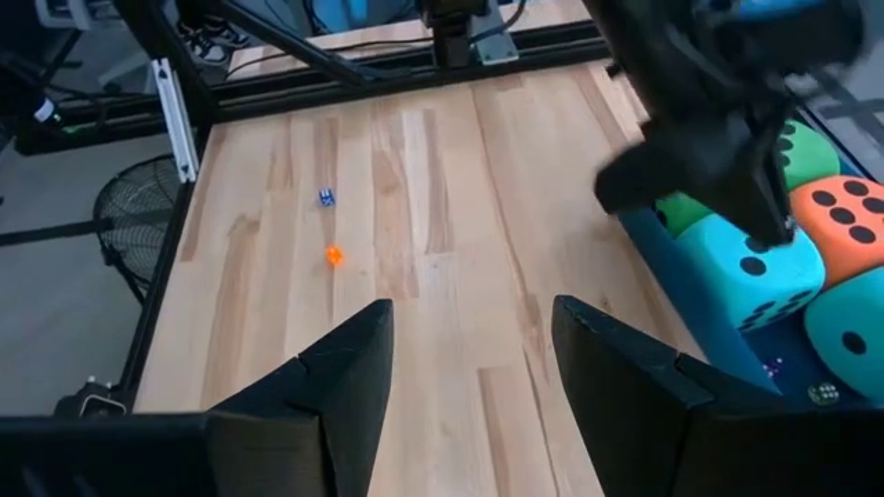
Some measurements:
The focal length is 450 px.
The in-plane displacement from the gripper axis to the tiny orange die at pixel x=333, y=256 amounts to 0.13 metres to the left and 0.12 metres down.
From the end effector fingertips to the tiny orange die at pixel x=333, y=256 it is 0.39 metres.
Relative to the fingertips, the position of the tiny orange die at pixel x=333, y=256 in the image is higher.
